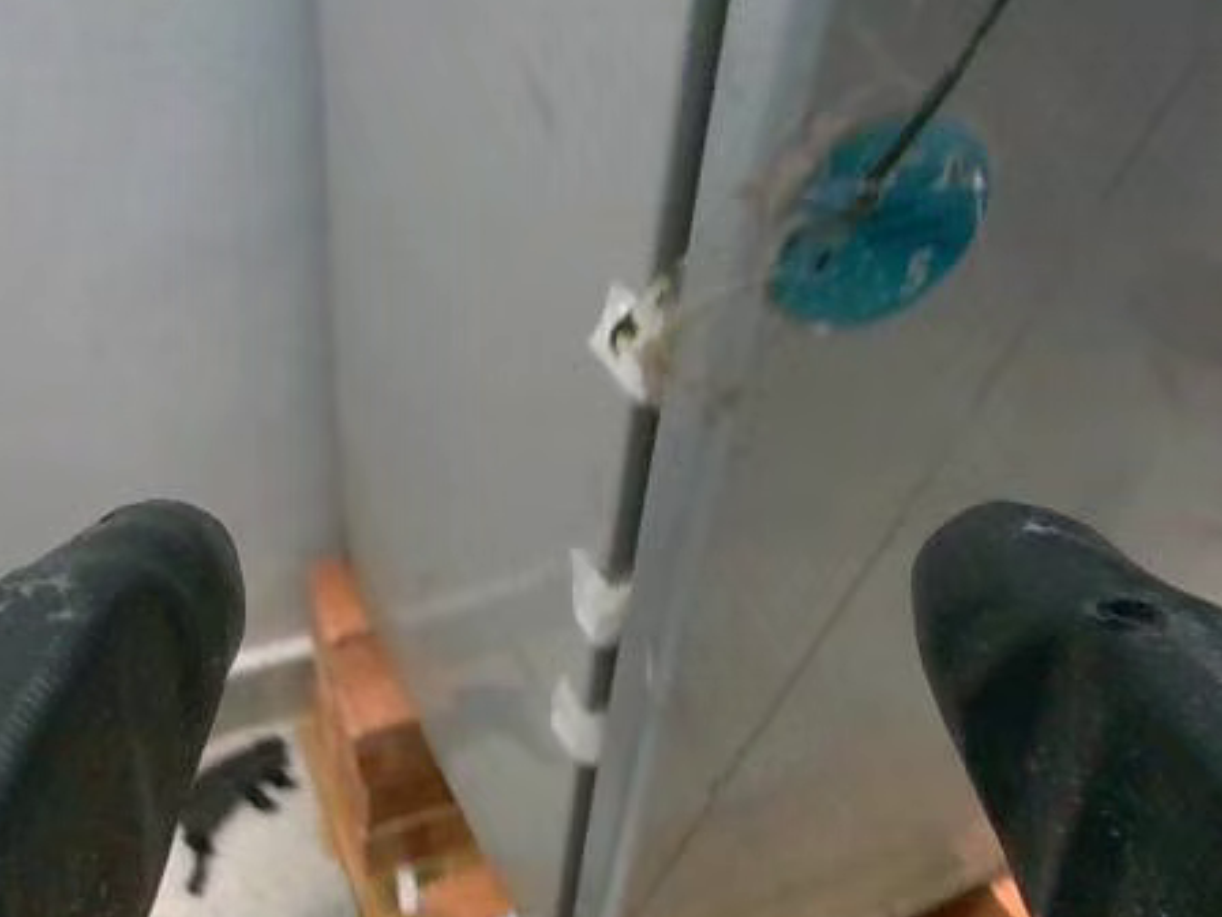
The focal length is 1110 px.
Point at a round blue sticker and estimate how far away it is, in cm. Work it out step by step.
Position in the image: (863, 257)
Opposite edges: (833, 326), (935, 121)
Size in pixels = sqrt((935 - 833)^2 + (326 - 121)^2) = 229 px
Physical size ≈ 6.1 cm
Depth = focal length * physical size / size in pixels = 1110 * 6.1 / 229 = 29.6 cm
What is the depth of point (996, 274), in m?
0.340
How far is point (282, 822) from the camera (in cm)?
93.1
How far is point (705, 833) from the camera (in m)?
0.503
